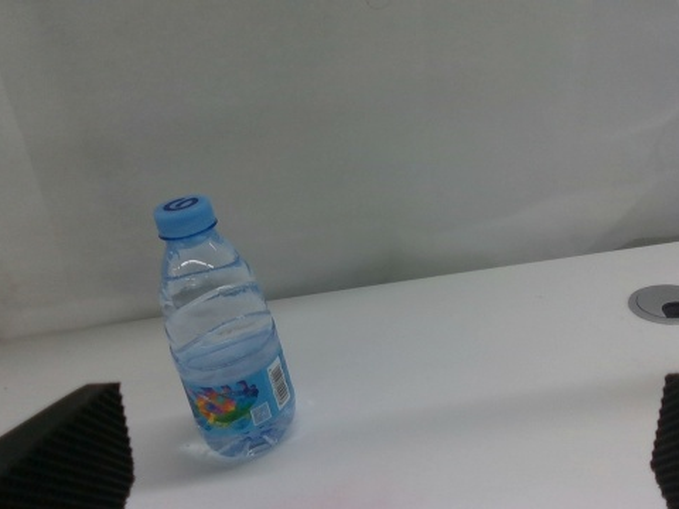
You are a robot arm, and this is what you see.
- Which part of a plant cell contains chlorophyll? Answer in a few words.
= The chloroplasts
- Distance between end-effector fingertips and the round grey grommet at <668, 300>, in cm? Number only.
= 43.8
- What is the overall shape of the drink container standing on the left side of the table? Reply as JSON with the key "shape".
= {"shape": "cylindrical"}
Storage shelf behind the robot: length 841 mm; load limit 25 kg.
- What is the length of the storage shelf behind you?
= 841 mm
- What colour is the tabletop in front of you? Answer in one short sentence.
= The tabletop is white.
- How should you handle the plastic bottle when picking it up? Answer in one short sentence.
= Grip it gently around the body and keep it upright so the thin plastic isn't crushed.
